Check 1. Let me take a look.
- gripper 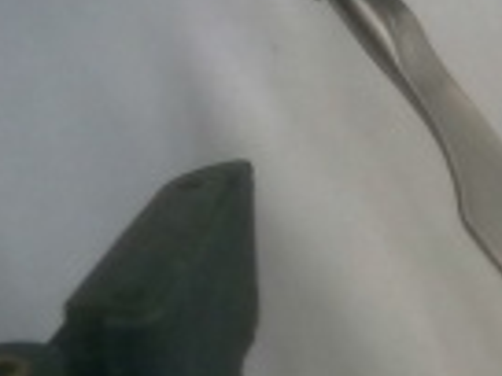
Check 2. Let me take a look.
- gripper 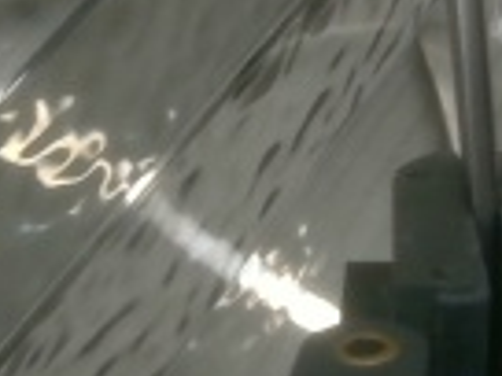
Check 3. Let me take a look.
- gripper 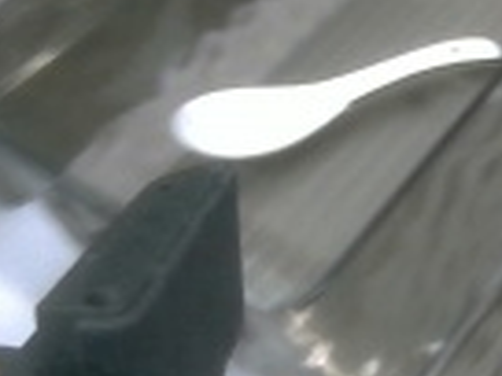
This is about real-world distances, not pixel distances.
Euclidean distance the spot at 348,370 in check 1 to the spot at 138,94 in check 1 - 0.072 metres
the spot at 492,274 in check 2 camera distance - 0.083 metres
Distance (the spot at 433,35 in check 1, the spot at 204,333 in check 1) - 0.154 metres
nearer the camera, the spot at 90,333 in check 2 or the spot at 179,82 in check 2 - the spot at 90,333 in check 2
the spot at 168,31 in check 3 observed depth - 0.322 metres
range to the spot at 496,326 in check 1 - 0.183 metres
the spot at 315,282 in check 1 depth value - 0.170 metres
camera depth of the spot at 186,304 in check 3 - 0.082 metres
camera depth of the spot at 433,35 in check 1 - 0.212 metres
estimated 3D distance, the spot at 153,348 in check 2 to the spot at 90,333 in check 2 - 0.033 metres
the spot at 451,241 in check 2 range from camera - 0.082 metres
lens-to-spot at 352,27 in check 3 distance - 0.372 metres
